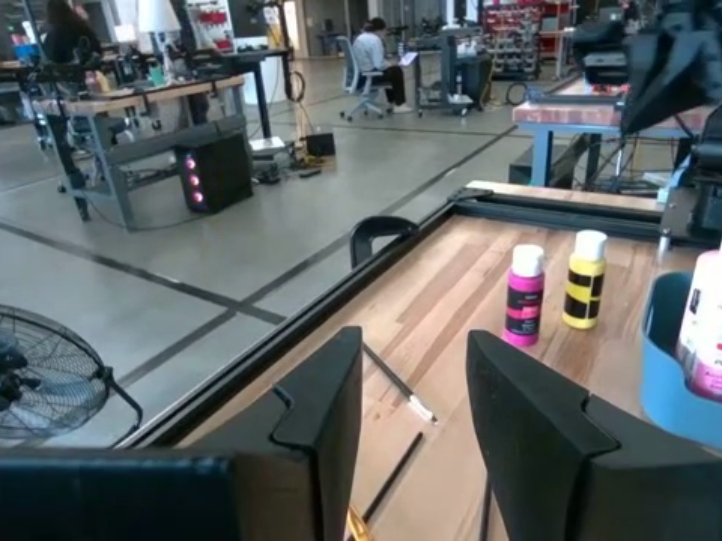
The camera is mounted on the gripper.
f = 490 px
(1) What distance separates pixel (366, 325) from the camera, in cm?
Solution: 53.9cm.
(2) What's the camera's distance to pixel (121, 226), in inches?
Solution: 133.7in.
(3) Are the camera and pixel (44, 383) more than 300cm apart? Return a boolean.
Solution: False
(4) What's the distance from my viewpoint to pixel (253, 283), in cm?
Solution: 252.8cm.
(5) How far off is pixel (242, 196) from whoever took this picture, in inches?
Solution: 147.7in.
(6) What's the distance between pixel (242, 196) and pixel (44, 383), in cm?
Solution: 253.3cm.
